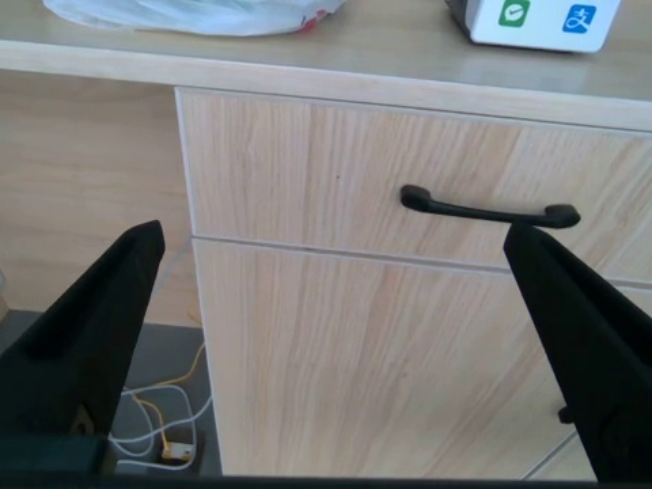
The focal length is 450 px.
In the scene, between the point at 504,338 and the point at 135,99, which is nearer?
the point at 504,338

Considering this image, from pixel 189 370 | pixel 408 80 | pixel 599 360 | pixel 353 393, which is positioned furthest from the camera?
pixel 189 370

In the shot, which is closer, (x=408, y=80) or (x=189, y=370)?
(x=408, y=80)

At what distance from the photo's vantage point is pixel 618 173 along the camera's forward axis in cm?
33.4

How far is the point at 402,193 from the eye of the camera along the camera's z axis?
0.348 m

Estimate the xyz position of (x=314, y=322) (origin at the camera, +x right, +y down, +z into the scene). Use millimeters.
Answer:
(-13, 81, 465)

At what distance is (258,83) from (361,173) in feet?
0.328

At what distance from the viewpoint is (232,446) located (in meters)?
0.683

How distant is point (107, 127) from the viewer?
2.964ft

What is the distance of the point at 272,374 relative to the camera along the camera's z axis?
53.3cm

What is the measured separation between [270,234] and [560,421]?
41.9 centimetres

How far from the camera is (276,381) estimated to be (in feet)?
1.786

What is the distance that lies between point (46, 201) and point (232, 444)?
0.747m

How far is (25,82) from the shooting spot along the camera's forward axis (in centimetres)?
83.0

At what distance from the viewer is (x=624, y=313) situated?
9.7cm

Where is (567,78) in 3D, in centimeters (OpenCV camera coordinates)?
(15.7, -10.9, 30.5)

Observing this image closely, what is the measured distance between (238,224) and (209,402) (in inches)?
35.47

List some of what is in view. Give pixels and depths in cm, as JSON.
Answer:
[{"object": "drawers", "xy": [416, 150], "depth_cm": 33.1}]
